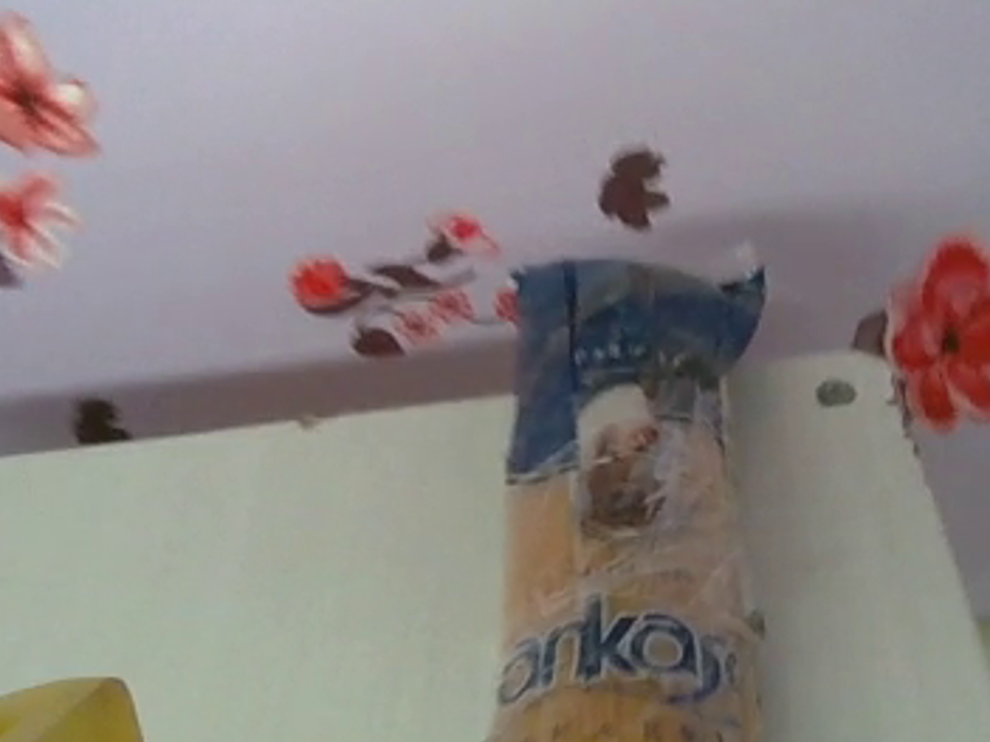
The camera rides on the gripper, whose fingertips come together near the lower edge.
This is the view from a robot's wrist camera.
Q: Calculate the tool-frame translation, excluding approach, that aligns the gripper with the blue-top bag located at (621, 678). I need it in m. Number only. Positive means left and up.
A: -0.009, -0.102
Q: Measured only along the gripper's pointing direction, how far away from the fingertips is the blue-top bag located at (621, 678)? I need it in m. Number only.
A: 0.108
